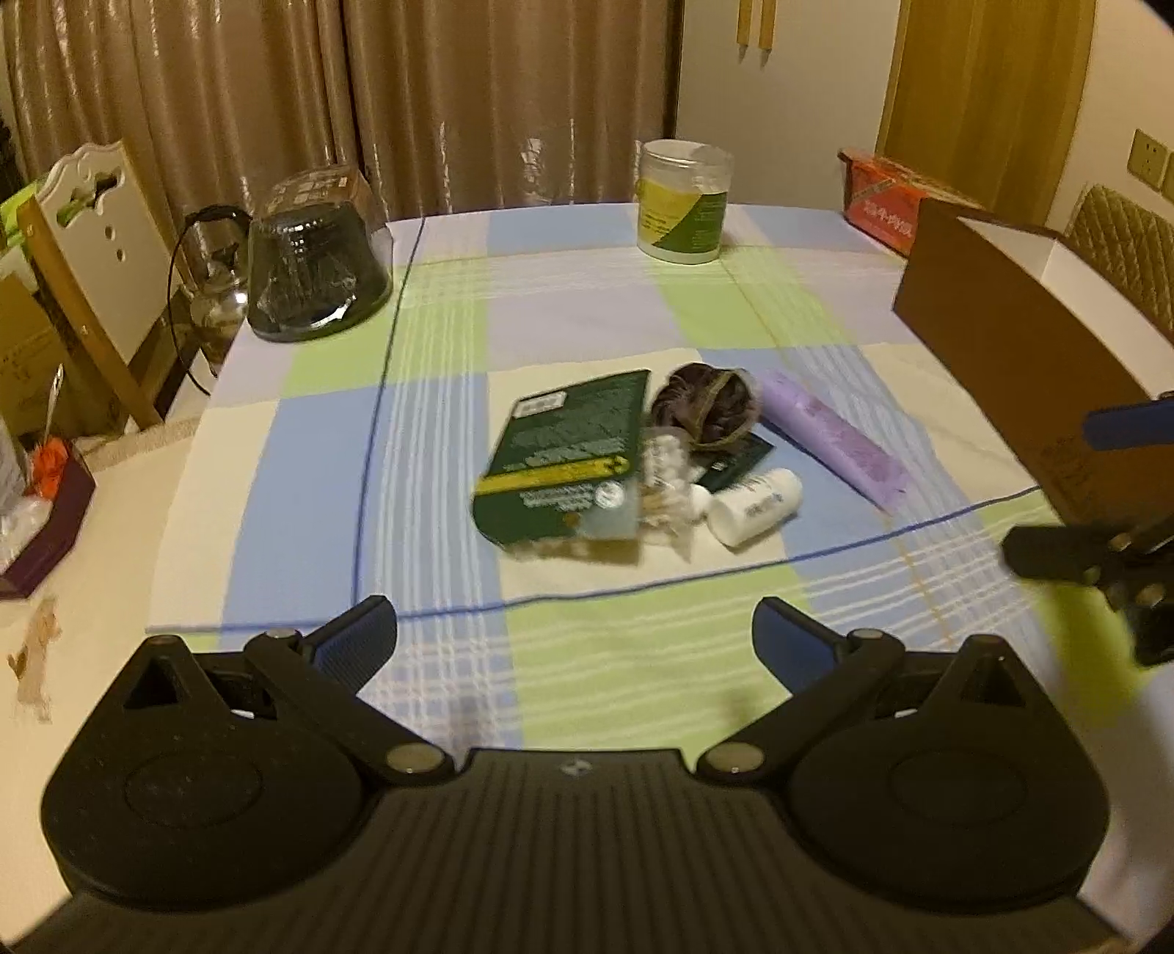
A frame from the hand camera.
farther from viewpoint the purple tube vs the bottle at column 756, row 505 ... purple tube
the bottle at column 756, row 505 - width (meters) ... 0.027
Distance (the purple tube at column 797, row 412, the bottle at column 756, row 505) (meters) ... 0.085
